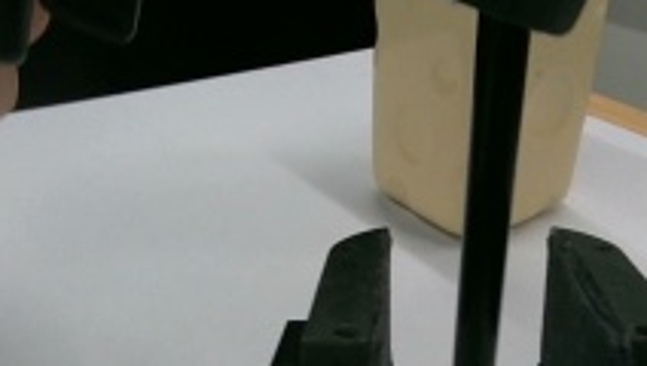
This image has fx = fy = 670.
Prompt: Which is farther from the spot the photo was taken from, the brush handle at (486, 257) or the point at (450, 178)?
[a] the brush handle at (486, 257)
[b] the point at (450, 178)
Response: [b] the point at (450, 178)

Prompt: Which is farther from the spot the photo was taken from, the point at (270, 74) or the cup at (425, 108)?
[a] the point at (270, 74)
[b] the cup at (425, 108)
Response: [a] the point at (270, 74)

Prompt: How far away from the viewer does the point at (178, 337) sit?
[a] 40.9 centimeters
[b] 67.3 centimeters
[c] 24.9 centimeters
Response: [c] 24.9 centimeters

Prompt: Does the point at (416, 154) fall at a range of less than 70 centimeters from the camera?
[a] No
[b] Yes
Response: [b] Yes

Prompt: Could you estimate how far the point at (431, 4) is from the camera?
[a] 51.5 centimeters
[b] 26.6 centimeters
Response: [b] 26.6 centimeters

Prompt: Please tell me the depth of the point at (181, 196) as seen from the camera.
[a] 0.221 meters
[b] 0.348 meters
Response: [b] 0.348 meters

